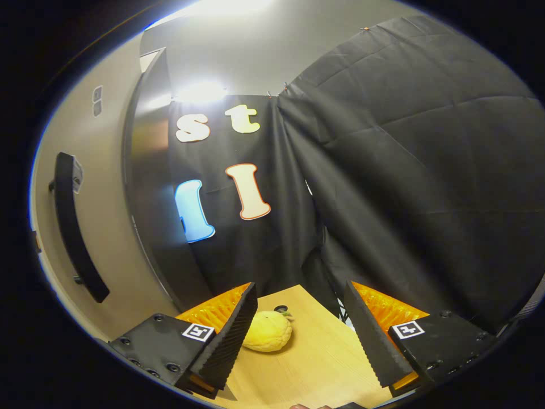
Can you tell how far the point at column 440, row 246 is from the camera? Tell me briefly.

Roughly 36 cm.

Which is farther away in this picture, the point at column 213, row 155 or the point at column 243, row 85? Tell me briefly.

Looks like the point at column 243, row 85.

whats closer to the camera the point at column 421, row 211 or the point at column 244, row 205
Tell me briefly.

Going with the point at column 421, row 211.

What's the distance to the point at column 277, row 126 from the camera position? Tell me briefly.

Close to 105 cm.

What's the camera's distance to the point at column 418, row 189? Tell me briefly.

42 cm from the camera.

